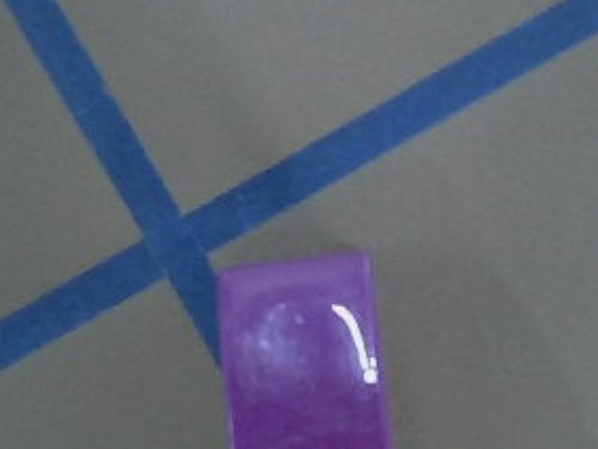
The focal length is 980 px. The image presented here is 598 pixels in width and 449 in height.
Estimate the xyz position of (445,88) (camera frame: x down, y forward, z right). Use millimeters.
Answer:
(-30, 217, 32)

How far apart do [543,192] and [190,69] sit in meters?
0.082

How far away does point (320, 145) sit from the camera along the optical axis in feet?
0.715

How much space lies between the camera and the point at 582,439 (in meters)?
0.216

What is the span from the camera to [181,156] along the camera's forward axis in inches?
8.66

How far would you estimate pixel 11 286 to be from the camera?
22.2 cm

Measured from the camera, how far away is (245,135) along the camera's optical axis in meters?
0.219

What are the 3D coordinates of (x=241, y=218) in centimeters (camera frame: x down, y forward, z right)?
(-0.1, 21.9, -1.3)

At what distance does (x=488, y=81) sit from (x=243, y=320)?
76 millimetres

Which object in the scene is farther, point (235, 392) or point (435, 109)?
point (435, 109)

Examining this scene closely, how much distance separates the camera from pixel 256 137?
219 millimetres

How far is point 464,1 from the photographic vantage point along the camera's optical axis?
0.712ft

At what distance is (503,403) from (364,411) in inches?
1.73

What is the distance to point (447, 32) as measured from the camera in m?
0.217

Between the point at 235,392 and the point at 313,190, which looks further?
the point at 313,190

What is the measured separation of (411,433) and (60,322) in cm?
8.3

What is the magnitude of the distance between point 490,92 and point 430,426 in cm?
7.5

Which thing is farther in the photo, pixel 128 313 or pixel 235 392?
pixel 128 313

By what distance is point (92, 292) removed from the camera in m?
0.221

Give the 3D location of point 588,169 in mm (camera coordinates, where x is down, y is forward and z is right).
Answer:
(-12, 216, 63)
